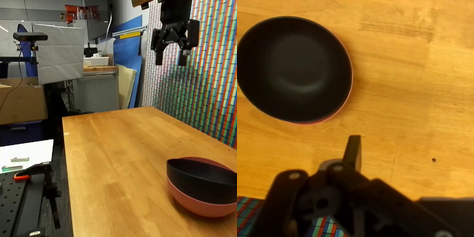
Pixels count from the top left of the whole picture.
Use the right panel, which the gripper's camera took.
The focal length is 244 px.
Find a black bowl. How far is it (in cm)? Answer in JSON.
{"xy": [295, 63], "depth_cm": 44.7}
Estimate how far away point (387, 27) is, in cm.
43.7
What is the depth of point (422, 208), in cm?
8.0
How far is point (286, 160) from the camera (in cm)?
50.7
